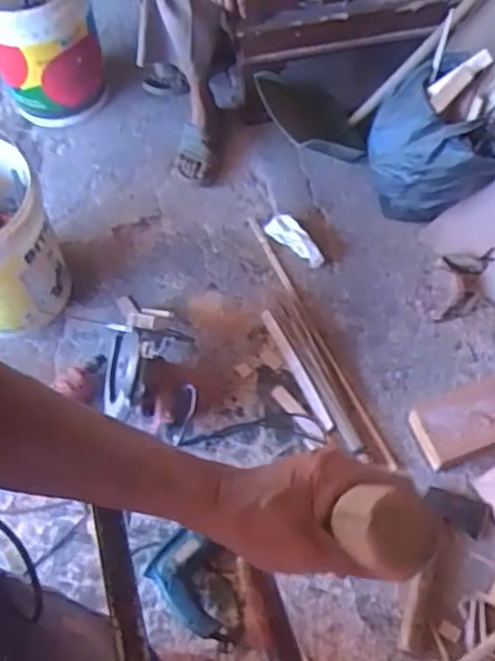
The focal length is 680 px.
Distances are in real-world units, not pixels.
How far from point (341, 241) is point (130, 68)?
0.77 m

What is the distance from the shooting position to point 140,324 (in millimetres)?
1323

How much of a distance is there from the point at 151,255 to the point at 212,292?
176 millimetres

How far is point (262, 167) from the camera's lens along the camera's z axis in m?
1.83

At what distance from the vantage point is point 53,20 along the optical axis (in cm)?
161.1

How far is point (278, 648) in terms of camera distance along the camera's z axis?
1.958 ft

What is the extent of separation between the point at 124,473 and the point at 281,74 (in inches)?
59.81

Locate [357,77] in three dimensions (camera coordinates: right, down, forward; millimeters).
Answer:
(284, -656, 1772)

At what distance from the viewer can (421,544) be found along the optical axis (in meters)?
0.29

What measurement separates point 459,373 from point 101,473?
1.20 metres

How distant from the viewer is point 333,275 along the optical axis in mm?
1632

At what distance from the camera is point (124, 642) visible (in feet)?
1.91

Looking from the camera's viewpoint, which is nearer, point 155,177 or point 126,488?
point 126,488

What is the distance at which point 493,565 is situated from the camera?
128.7cm

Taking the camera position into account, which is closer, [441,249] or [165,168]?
[441,249]

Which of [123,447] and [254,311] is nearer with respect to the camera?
[123,447]

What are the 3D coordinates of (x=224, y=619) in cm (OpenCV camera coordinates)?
(-4.2, 53.5, 125.2)

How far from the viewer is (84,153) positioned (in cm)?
183.7

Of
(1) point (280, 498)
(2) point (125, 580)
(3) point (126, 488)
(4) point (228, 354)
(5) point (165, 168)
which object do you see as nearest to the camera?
(1) point (280, 498)

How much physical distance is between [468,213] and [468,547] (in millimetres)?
745

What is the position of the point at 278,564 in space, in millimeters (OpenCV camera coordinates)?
(19, 142, 411)

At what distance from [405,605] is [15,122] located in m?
1.57

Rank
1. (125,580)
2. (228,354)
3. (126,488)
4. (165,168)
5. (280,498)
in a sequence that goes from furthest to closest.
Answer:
(165,168) > (228,354) > (125,580) > (126,488) > (280,498)
